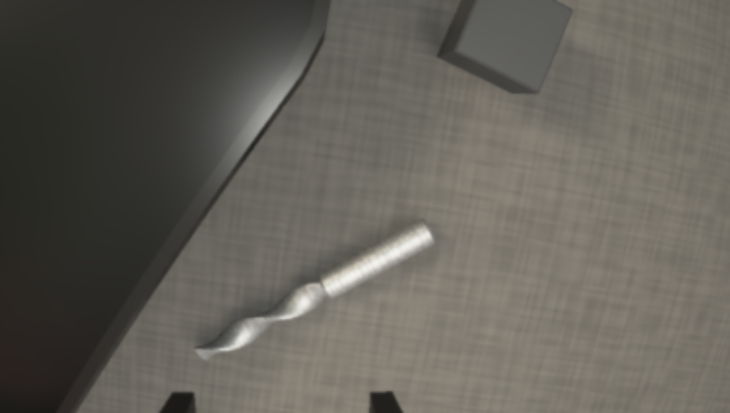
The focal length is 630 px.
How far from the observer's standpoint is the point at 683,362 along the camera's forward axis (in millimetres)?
235

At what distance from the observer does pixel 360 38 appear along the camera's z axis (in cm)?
20.5

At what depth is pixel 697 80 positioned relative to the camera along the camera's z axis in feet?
0.708

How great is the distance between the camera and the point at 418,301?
22.2 centimetres

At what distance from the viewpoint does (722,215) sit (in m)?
0.226

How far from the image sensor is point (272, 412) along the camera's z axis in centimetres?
22.5

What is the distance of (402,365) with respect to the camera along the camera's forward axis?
225 mm

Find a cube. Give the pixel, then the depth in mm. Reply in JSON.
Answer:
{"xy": [505, 32], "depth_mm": 180}
